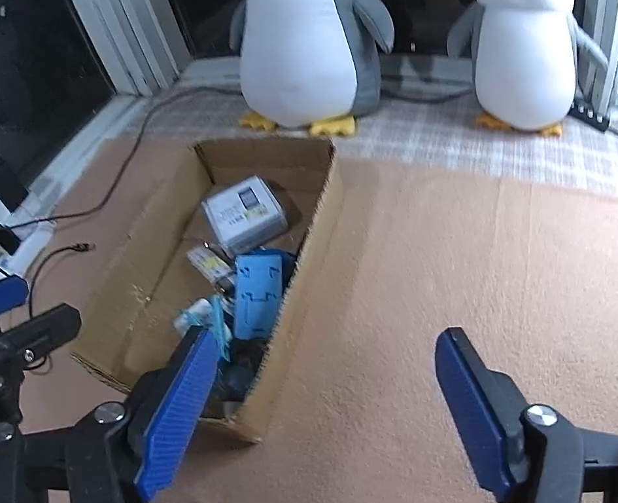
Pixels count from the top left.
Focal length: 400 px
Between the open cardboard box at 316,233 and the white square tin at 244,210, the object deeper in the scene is the white square tin.
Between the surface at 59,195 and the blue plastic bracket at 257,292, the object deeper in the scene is the surface at 59,195.
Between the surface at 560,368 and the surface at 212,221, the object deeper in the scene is the surface at 212,221.
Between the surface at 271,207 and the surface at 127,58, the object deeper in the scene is the surface at 127,58.
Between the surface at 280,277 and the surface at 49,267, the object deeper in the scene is the surface at 49,267.
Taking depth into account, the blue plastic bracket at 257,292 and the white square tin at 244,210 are 0.093 m apart.
